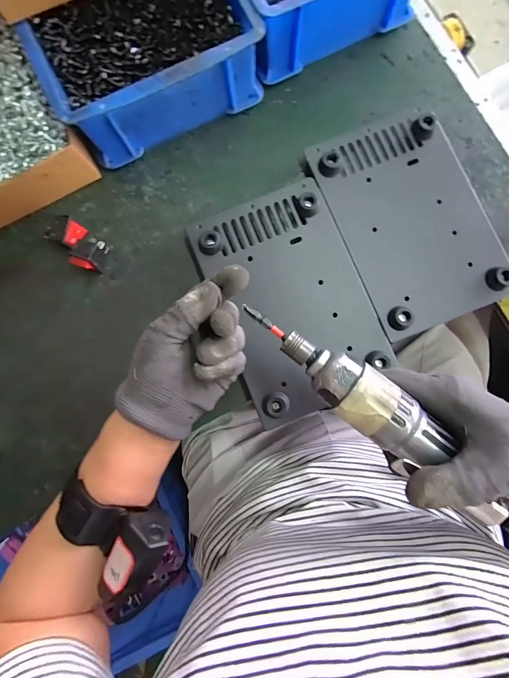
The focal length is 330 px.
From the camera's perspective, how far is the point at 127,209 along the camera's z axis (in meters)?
0.366

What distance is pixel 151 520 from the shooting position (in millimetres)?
249

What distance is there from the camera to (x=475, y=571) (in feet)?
0.688

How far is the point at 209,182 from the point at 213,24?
149mm

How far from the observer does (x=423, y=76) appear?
368mm

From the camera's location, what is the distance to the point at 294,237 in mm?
341

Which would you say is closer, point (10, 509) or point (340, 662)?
point (340, 662)

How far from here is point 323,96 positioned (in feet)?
1.186

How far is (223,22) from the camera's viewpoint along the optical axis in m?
0.314

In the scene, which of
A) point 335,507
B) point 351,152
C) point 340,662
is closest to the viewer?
point 340,662

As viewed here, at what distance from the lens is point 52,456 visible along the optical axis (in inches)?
13.77

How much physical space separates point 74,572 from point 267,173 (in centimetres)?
40.7

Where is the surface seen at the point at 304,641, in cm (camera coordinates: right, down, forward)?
(2.9, 17.4, 19.5)

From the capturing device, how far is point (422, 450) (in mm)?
213

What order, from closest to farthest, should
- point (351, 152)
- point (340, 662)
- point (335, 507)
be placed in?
point (340, 662) < point (335, 507) < point (351, 152)

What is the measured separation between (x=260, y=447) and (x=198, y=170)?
0.354 metres

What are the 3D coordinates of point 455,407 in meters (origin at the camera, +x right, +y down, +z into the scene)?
(0.133, 0.045, 0.212)

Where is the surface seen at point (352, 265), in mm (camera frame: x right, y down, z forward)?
(102, -77, 332)

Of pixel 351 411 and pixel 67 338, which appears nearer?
pixel 351 411

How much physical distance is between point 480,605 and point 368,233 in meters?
0.304

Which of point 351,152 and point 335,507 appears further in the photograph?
point 351,152

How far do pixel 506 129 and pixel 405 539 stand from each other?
45.1 cm

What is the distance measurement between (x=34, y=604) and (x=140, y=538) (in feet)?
0.366
